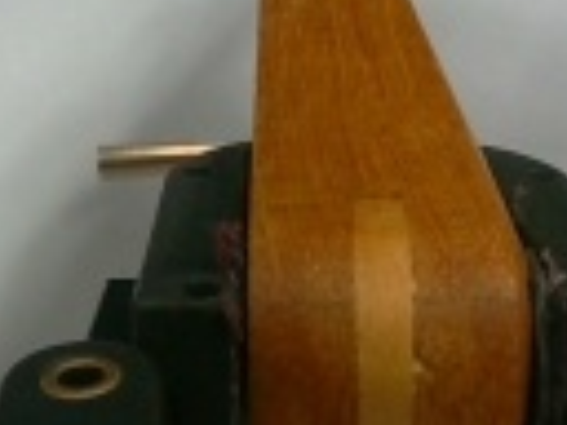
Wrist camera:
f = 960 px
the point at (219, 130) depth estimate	31 centimeters
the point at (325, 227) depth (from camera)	8 centimeters
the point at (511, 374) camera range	8 centimeters
